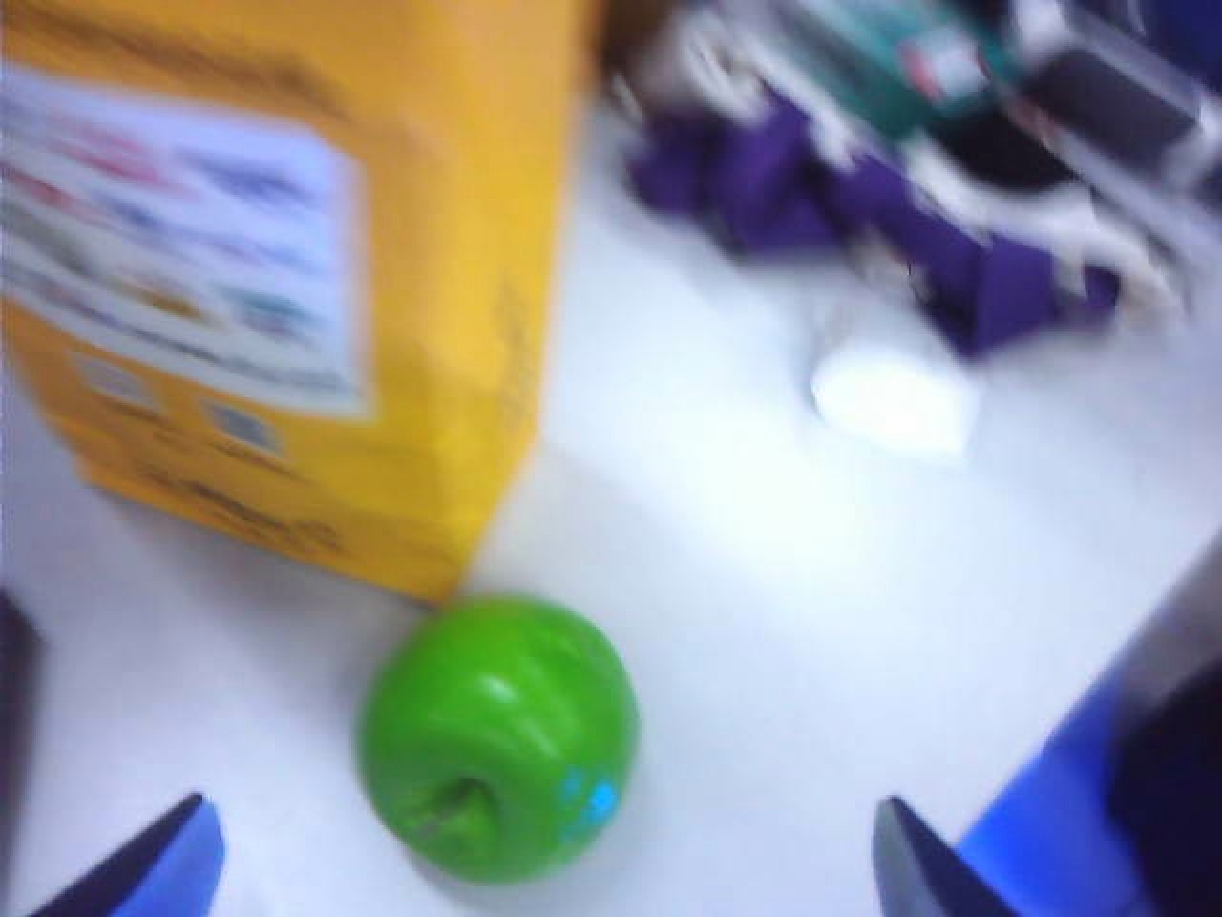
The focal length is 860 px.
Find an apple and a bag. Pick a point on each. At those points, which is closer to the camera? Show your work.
Apple: at (499, 734), depth ≈ 22.6 cm
Bag: at (289, 268), depth ≈ 19.3 cm
Compare the depths: 19.3 < 22.6
Answer: bag
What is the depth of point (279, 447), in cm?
25.7
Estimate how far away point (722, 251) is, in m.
0.48
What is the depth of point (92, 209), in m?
0.19
